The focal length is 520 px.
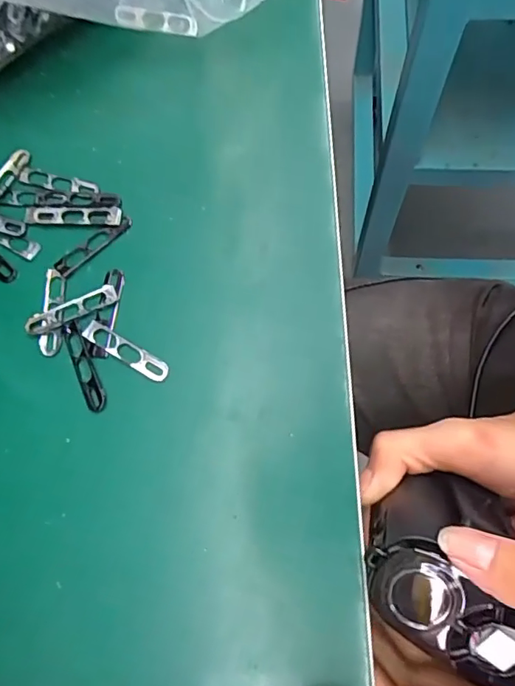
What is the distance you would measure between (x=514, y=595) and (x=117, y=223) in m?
0.227

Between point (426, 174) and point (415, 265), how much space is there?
0.956 ft

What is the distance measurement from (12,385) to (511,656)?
228 mm

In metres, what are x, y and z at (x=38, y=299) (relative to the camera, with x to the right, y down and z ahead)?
(-0.105, -0.021, 0.249)

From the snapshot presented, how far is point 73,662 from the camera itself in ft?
0.663

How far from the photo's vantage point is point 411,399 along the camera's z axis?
1.316ft

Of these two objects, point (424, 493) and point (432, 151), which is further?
point (432, 151)

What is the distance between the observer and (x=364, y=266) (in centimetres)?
94.2

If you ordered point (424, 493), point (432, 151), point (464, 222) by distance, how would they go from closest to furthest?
point (424, 493) < point (432, 151) < point (464, 222)

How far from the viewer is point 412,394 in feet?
1.312

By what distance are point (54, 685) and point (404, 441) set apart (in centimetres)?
17.2

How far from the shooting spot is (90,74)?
0.950ft

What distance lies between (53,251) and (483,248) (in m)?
0.997

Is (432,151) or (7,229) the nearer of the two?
(7,229)

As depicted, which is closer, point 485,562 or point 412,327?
point 485,562

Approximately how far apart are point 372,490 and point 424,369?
0.186 m

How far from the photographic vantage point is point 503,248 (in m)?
1.066

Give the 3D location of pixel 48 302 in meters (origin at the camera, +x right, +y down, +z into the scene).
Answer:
(-0.100, -0.019, 0.247)

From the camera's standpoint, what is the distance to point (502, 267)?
0.915 meters

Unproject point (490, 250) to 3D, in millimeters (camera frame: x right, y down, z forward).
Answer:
(478, -190, 1067)

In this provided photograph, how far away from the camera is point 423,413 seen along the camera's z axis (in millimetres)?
401

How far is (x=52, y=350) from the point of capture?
9.46 inches

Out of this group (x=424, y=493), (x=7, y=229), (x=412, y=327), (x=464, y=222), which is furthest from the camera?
(x=464, y=222)
